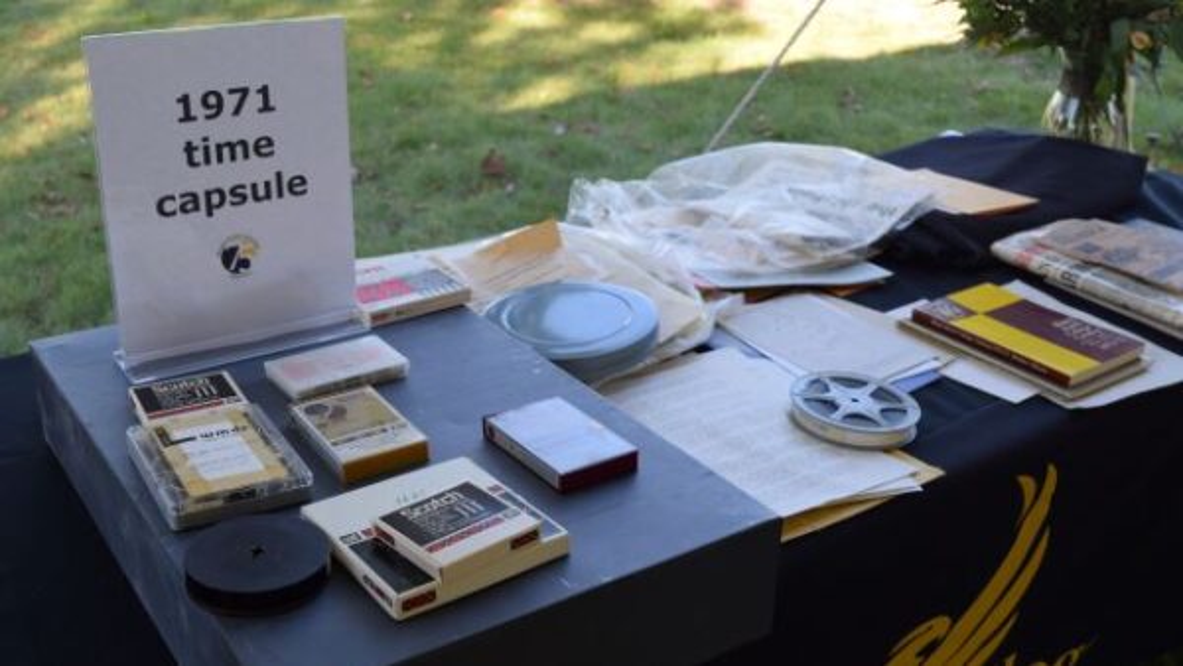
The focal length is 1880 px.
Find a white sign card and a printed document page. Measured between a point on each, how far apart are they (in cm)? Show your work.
White sign card: at (225, 184), depth ≈ 148.5 cm
Printed document page: at (752, 432), depth ≈ 159.8 cm
Difference across the image ≈ 47.1 cm
Depth difference = 159.8 - 148.5 = 11.3 cm
Straight-line distance = sqrt(difference across the image^2 + depth difference^2) = sqrt(47.1^2 + 11.3^2) = 48.4 cm
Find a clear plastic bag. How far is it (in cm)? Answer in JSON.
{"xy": [756, 207], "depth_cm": 205.0}
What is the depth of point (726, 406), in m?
1.64
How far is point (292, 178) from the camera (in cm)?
151.9
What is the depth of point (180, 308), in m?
1.51
